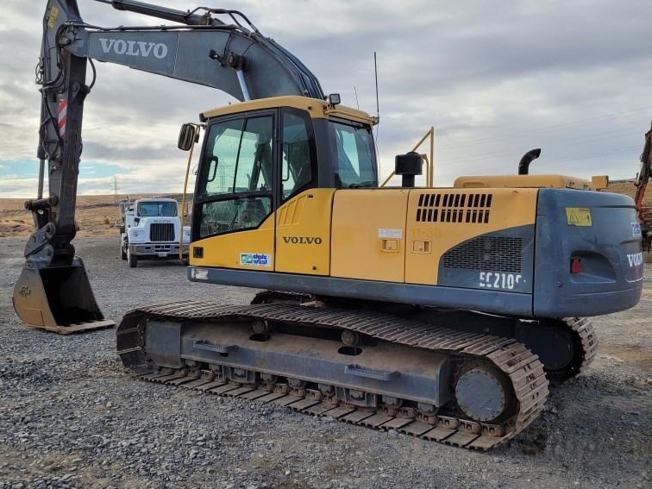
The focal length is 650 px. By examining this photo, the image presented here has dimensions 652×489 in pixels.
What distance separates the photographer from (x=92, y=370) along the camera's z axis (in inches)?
295

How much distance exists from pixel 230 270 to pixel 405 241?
6.53ft

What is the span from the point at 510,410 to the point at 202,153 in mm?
4052

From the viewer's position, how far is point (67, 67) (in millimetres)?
9360

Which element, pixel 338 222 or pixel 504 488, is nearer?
pixel 504 488

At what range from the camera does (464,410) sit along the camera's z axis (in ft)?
18.5

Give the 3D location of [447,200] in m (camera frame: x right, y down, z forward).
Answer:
(1.06, -0.39, 5.77)

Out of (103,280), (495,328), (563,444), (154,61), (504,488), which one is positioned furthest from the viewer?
(103,280)

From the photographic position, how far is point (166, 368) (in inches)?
298

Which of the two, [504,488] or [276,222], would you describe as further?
[276,222]

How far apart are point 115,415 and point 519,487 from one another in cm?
353

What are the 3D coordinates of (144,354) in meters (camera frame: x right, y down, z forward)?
(-2.18, 1.32, 7.64)

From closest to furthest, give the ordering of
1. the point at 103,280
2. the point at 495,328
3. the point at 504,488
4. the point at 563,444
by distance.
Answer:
the point at 504,488 → the point at 563,444 → the point at 495,328 → the point at 103,280

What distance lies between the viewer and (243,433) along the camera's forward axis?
18.1ft

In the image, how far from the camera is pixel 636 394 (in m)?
7.07

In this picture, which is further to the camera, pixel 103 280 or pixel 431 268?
pixel 103 280

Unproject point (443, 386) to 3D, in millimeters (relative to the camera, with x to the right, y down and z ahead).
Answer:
(1027, 1248, 5755)

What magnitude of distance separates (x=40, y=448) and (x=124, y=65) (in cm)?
564

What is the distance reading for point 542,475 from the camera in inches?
194

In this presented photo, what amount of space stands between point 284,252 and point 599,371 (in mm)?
4280

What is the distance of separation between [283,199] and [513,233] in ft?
7.33

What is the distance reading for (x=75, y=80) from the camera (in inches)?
372

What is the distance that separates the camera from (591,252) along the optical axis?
5464 mm
